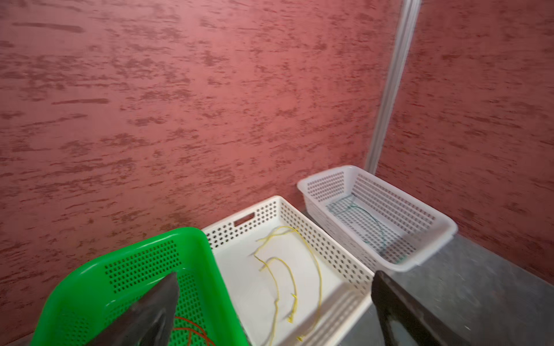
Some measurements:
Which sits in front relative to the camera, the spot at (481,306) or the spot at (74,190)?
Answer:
spot at (74,190)
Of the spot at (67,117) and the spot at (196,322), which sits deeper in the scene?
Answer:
spot at (196,322)
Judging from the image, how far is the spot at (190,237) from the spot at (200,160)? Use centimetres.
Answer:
17.2
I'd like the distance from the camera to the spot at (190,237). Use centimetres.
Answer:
45.7
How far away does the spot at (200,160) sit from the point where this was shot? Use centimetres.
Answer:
43.0
